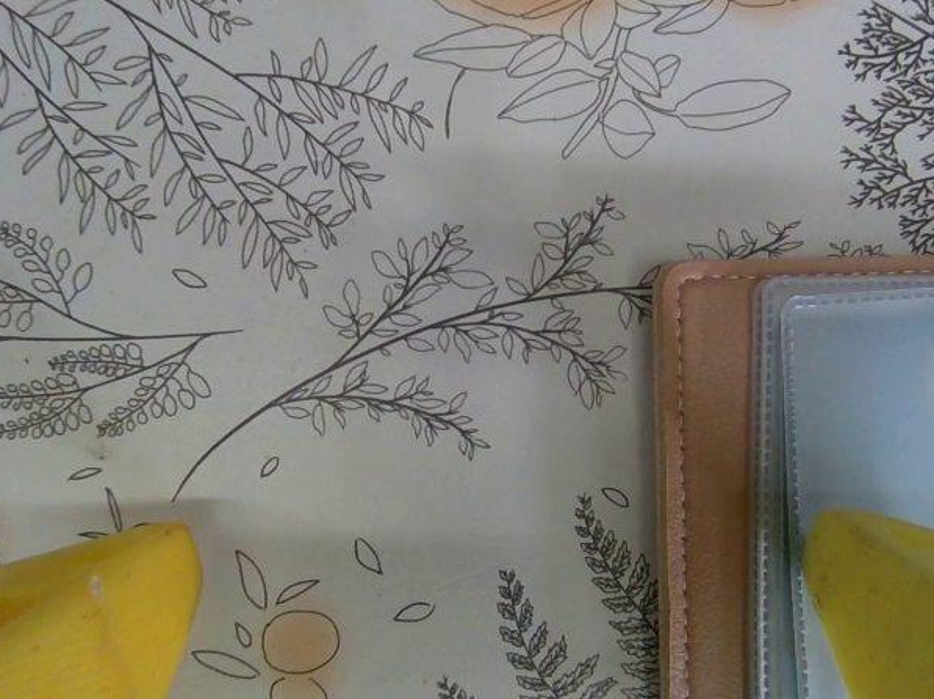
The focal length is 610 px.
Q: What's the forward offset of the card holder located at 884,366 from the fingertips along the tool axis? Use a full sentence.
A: The approach-axis offset between the TCP and the card holder located at 884,366 is 0.7 in.
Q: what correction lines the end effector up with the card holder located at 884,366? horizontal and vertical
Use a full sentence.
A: The end effector points straight at the card holder located at 884,366 after shifting 2.5 in right and 0.9 in up.
